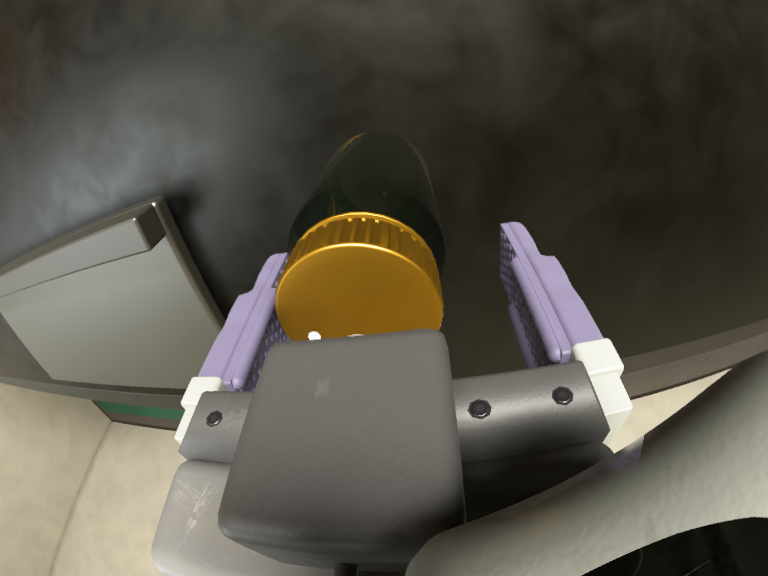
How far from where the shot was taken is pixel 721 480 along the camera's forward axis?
10 mm

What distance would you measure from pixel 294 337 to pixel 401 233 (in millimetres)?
55

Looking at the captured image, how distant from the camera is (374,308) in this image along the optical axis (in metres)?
0.118

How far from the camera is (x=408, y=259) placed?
0.106 metres

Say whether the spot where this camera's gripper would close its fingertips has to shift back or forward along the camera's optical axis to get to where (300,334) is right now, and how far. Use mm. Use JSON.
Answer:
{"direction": "back", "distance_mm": 31}

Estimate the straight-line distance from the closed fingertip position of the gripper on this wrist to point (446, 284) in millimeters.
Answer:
136

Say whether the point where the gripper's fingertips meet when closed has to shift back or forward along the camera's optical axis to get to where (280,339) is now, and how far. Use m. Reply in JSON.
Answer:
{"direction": "back", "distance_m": 0.022}

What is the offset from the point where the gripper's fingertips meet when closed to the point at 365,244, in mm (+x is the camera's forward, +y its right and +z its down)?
(-54, -11, -2)

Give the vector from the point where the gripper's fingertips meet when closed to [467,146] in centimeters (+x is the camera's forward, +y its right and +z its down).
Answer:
(5.8, 5.0, -8.3)

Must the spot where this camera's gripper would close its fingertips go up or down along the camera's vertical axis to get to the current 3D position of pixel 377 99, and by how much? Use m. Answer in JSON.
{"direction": "up", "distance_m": 0.108}

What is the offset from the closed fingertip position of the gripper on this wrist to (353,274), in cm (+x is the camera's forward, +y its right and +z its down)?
(-4.8, -1.5, 0.7)

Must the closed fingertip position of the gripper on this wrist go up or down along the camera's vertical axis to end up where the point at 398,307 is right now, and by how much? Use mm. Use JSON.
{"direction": "down", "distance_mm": 18}

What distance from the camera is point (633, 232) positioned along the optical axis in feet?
0.803

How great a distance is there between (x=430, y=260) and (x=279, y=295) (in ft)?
0.174

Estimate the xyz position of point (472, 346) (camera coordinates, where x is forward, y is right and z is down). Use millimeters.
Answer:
(330, 86, 57)

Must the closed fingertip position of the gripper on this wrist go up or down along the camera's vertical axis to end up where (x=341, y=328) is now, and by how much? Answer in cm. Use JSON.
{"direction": "down", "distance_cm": 2.6}

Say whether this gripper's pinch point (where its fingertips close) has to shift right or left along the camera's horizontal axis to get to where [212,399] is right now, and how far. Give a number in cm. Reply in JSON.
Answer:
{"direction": "left", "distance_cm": 4.9}

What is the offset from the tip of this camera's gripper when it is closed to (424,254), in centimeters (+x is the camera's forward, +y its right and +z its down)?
(-3.9, 0.9, 0.0)

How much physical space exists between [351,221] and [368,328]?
0.038 metres

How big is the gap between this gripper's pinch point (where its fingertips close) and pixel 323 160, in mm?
112
